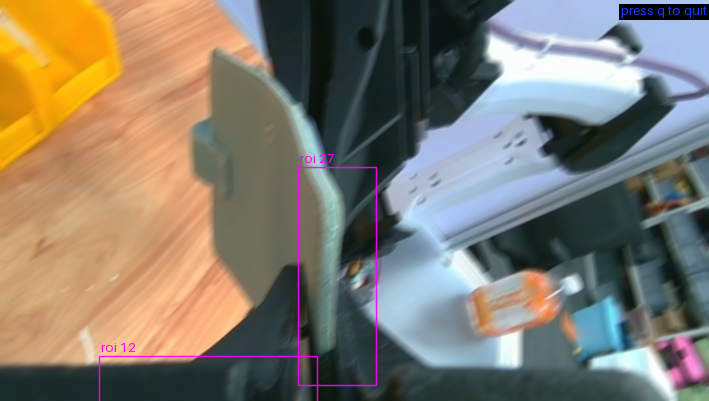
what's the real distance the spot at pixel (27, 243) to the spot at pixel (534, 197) roughly 807 mm
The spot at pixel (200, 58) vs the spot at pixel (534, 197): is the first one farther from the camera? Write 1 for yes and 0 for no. 0
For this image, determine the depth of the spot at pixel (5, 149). roughly 377 mm
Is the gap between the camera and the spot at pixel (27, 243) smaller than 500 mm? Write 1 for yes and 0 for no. 1
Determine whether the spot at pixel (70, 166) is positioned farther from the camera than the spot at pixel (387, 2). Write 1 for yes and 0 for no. 1
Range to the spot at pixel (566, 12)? roughly 719 mm
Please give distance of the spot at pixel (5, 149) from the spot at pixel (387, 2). roughly 370 mm
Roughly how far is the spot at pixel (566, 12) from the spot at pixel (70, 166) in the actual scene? roughly 704 mm
